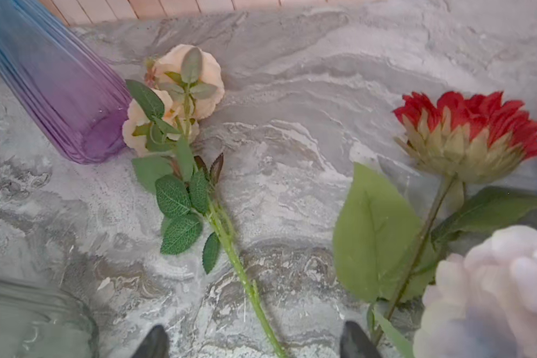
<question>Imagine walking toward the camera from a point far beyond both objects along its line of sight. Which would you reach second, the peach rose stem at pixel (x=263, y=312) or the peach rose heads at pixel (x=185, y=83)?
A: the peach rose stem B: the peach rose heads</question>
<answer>A</answer>
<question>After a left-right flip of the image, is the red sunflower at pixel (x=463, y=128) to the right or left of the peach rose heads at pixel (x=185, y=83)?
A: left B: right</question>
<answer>A</answer>
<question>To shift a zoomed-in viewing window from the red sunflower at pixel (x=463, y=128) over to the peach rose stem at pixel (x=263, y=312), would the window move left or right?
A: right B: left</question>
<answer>B</answer>
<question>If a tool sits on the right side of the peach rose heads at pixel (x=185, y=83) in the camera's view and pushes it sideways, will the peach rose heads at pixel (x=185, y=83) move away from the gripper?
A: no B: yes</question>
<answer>B</answer>
